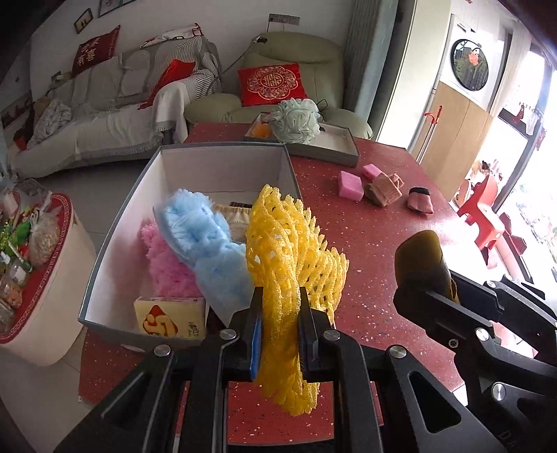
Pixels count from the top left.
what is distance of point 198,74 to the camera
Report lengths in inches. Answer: 43.6 inches
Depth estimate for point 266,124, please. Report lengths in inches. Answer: 19.3 inches
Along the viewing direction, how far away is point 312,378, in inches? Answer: 2.6 inches
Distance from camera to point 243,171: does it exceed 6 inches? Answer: Yes
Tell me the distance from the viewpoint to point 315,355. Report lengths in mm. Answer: 70 millimetres
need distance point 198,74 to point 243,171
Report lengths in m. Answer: 1.396 metres
